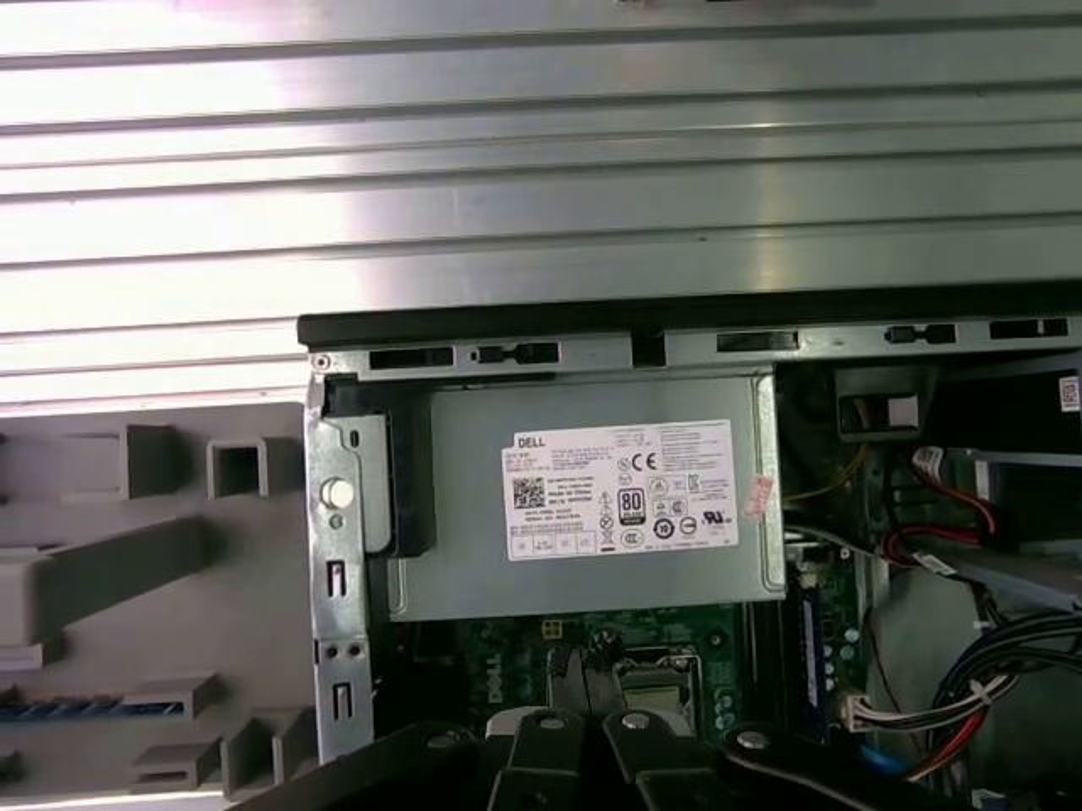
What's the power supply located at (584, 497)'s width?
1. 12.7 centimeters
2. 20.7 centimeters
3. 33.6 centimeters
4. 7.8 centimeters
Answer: 4. 7.8 centimeters
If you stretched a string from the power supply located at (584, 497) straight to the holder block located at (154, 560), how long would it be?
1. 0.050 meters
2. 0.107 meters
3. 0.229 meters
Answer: 3. 0.229 meters
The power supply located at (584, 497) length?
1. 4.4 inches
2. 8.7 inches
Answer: 1. 4.4 inches
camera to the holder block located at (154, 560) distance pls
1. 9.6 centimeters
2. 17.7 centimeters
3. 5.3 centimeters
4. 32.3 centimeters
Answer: 4. 32.3 centimeters
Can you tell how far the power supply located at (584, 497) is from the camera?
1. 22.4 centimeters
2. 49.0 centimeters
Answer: 1. 22.4 centimeters
